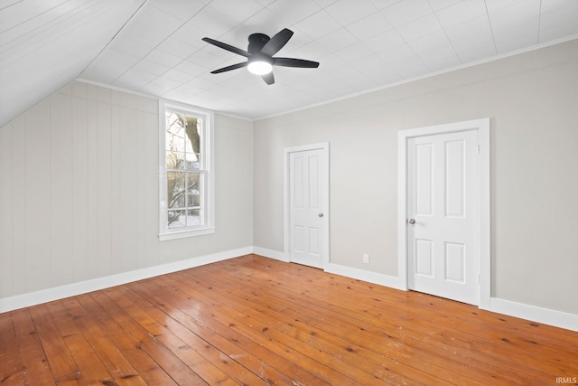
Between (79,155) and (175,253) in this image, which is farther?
(175,253)

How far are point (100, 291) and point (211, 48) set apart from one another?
11.2 ft

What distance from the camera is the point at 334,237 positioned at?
448 centimetres

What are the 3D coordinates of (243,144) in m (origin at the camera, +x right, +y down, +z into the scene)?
(-0.94, -1.00, 5.66)

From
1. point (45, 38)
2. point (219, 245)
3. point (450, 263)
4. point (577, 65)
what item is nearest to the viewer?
point (45, 38)

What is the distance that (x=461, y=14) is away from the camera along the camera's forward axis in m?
2.29

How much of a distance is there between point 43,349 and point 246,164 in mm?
4058

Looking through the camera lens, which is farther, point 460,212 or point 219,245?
point 219,245

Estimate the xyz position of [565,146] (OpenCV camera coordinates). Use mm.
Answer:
(2736, -455, 2719)

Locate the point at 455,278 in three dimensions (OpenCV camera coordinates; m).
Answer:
(2.06, 1.06, 3.40)

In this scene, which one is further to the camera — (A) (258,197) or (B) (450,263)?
(A) (258,197)

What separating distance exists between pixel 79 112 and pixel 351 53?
3515mm

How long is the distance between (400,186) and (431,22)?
197 cm

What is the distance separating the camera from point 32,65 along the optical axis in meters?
1.99

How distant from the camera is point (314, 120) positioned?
477 cm

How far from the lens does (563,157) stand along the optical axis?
273 cm

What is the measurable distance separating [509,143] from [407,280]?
2.05m

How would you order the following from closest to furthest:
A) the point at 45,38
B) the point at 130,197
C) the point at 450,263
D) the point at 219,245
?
the point at 45,38 < the point at 450,263 < the point at 130,197 < the point at 219,245

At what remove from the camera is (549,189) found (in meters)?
2.79

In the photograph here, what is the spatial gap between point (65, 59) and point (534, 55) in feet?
15.0

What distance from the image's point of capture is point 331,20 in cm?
236

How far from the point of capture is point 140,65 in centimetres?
321

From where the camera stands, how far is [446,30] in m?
2.53
